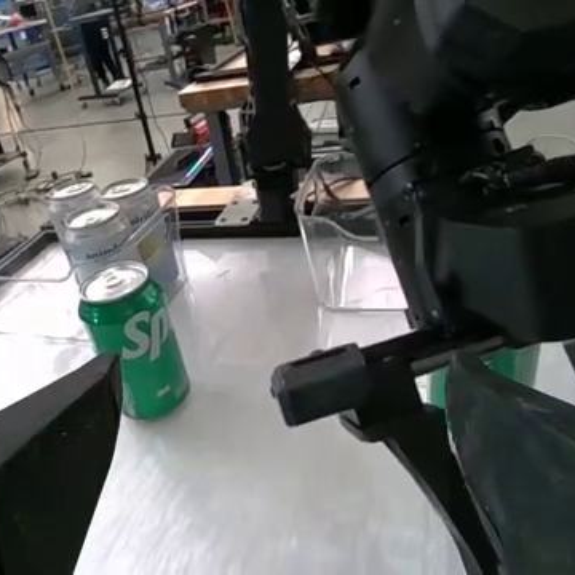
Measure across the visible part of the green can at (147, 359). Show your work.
Physical size ≈ 12.7 cm
Edge pixels: (105, 268), (170, 410)
Size in the image = √((170 - 105)² + (410 - 268)²) = 156 px
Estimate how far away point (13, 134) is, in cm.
475.2
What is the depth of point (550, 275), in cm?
12.8
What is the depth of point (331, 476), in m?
0.355
